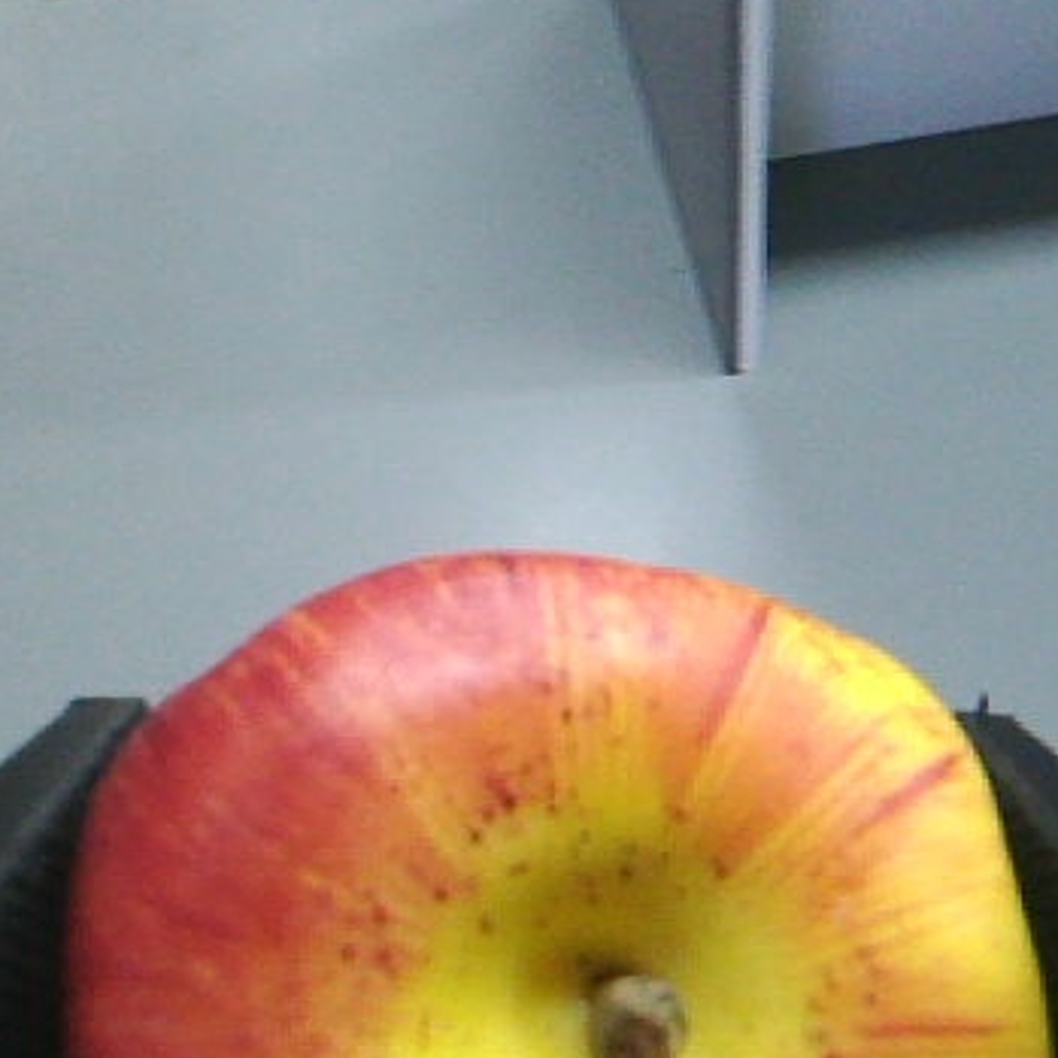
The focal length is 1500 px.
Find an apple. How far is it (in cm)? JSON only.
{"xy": [544, 883], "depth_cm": 9.4}
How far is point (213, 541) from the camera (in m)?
1.45
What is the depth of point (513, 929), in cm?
9.3
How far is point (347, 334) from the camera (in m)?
1.61
